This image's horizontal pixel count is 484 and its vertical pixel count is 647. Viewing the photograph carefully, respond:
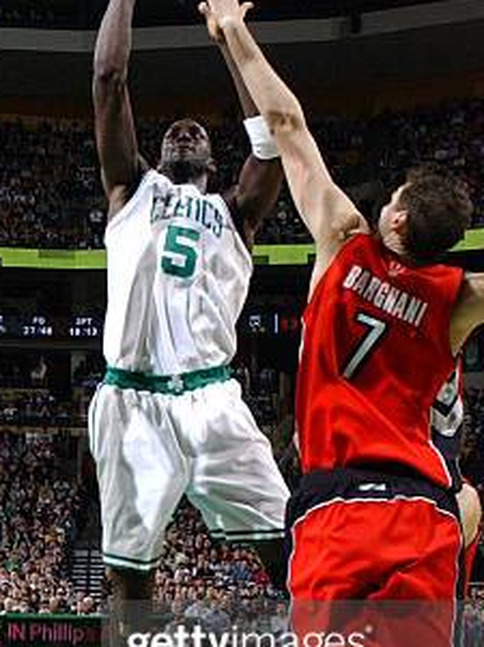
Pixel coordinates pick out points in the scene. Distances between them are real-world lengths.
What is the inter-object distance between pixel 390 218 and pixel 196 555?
25.3 meters

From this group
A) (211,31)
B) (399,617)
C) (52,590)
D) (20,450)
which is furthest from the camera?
(20,450)

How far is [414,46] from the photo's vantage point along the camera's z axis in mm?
36701

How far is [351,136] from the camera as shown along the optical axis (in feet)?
125

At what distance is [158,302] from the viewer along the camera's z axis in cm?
627

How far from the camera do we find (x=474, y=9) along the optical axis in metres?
35.0

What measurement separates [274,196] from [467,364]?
29.9 metres

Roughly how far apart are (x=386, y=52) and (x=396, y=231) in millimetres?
33103

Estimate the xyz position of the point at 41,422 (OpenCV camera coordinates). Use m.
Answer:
(-4.30, 2.12, 34.15)

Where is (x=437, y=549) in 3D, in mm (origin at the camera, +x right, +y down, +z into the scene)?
(558, 644, 4563)

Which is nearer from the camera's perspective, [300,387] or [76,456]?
[300,387]

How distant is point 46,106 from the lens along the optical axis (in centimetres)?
4000

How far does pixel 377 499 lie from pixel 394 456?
0.47 feet

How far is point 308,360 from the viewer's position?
4.74 m

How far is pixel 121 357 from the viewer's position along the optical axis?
20.5 feet

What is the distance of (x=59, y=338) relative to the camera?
116 feet

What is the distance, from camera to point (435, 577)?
4.54 metres

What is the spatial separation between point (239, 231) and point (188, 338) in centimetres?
53

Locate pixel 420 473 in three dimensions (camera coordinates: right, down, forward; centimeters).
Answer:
(51, 43, 463)

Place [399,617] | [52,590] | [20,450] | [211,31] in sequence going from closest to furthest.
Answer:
[399,617], [211,31], [52,590], [20,450]

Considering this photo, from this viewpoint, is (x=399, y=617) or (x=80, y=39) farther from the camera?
(x=80, y=39)

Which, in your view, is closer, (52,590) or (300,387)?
(300,387)

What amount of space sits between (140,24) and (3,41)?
3.14 m
